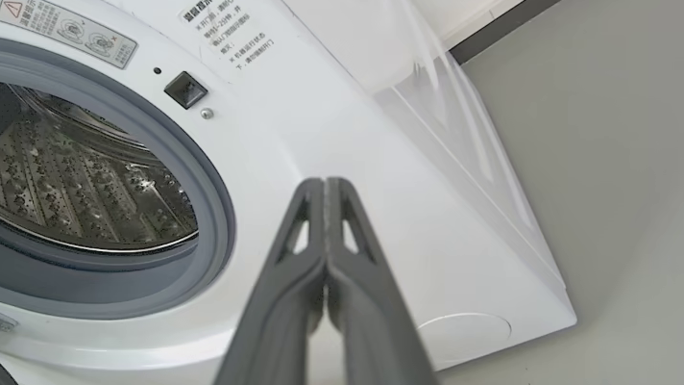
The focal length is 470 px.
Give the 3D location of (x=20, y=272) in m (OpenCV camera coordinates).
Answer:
(-0.360, 0.090, 0.513)

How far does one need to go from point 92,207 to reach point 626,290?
74.4 cm

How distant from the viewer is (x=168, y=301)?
0.505m

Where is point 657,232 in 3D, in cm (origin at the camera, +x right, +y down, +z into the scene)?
(36.0, 4.5, 55.3)

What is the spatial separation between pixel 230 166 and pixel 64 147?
536 mm

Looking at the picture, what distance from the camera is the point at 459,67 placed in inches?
35.07

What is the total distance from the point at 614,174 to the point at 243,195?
493 mm

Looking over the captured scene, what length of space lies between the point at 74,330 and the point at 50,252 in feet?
0.321

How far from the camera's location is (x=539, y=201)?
680 millimetres

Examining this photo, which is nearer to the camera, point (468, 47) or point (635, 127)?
point (635, 127)

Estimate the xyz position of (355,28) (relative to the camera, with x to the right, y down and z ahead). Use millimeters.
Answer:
(11, -131, 370)

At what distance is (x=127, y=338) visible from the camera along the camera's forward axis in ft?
1.843

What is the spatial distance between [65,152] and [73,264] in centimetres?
27.8

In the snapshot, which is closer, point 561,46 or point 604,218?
point 604,218

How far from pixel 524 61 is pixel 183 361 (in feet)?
2.417

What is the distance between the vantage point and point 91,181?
2.509 ft

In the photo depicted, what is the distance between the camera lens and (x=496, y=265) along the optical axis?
444 millimetres

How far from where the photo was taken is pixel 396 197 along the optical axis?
1.229ft

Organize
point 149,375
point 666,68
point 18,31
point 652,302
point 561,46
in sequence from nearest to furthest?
point 18,31
point 652,302
point 149,375
point 666,68
point 561,46

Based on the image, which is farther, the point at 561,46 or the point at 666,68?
the point at 561,46

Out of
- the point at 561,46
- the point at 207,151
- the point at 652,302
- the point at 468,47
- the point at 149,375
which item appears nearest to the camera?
the point at 207,151

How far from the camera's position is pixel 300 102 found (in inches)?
12.06

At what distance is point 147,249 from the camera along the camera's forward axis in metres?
0.582
